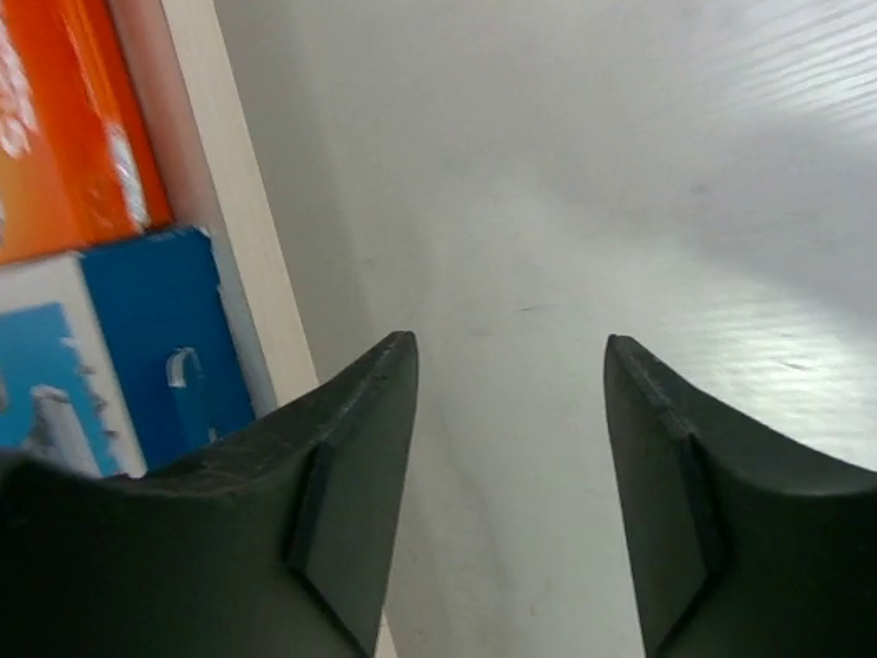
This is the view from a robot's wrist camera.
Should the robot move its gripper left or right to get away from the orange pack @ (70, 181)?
right
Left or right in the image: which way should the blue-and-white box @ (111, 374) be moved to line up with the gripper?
right
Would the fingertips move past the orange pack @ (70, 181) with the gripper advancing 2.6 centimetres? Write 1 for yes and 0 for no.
0
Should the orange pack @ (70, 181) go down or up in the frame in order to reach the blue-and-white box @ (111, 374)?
down
